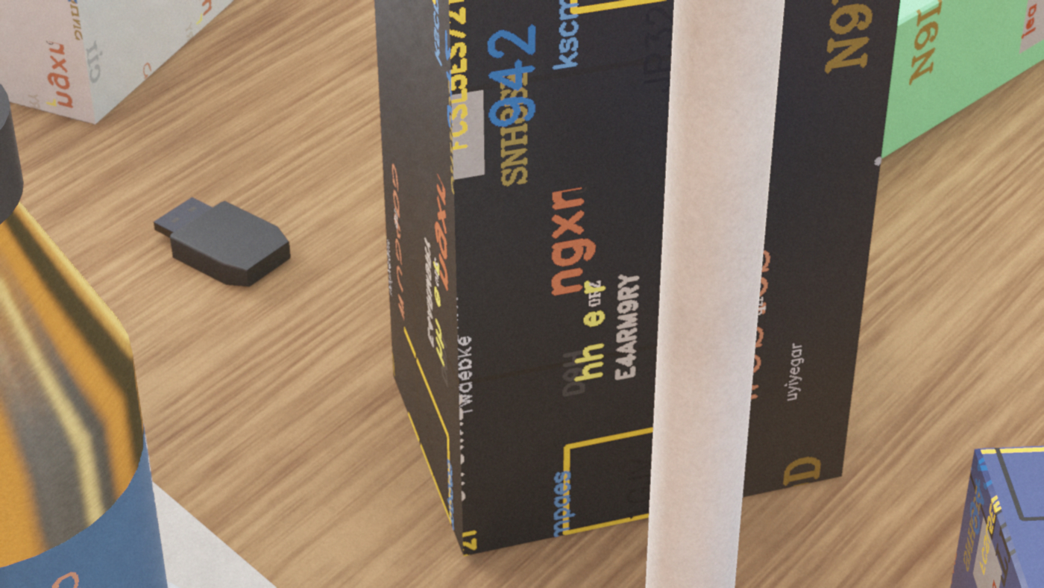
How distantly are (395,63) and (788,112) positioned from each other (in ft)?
0.265

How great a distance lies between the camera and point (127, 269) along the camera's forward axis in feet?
1.744

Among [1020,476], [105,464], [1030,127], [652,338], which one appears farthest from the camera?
[1030,127]

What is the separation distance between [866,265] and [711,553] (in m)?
0.149

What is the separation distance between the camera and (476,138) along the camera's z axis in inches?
15.17

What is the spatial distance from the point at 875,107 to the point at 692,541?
0.141 m

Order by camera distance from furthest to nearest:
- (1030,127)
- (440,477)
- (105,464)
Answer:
1. (1030,127)
2. (440,477)
3. (105,464)

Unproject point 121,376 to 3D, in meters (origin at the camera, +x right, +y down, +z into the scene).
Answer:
(-0.059, 0.012, 0.309)

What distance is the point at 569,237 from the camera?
0.406 m

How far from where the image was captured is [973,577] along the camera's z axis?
0.375 m

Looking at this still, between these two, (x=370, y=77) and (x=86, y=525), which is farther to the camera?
(x=370, y=77)

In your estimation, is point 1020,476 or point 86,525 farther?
point 1020,476

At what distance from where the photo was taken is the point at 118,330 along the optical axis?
0.315 m

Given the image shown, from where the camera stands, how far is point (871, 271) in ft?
1.741

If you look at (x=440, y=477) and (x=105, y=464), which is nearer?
(x=105, y=464)

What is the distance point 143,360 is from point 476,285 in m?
0.128

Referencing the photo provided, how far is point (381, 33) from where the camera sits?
0.434 meters

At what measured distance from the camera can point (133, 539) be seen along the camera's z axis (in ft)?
1.050

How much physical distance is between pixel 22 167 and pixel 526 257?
214 millimetres

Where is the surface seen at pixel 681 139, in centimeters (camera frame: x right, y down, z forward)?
(2.0, -1.9, 25.7)

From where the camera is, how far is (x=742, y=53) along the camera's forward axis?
0.809 feet

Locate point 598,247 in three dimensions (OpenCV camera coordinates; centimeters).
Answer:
(1.5, -0.9, 40.9)
